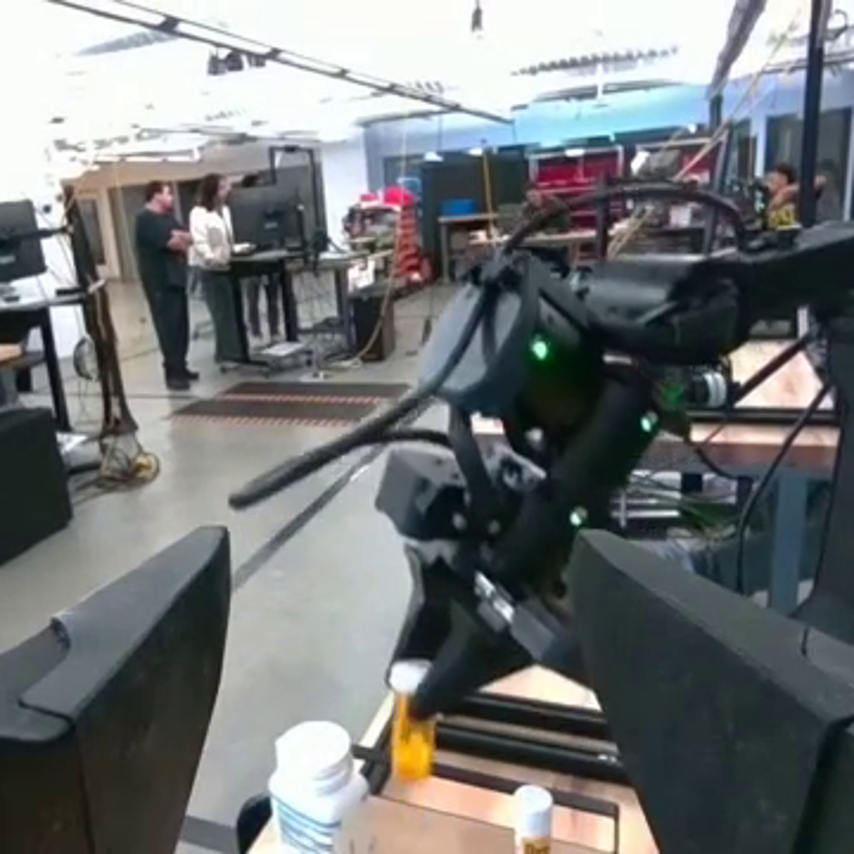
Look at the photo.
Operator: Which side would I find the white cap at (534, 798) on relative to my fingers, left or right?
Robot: Right, I think.
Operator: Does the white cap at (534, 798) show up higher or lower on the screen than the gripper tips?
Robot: The white cap at (534, 798) is lower in the image.
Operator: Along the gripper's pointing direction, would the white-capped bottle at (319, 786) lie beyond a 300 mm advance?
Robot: nope
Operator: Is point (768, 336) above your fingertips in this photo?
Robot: Yep.
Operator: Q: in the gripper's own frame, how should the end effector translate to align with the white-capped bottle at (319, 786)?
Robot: 25 mm left and 256 mm down, roughly.
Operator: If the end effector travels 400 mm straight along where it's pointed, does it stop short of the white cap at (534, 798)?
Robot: nope
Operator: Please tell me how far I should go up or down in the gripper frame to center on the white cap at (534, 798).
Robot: A correction of 247 mm down.
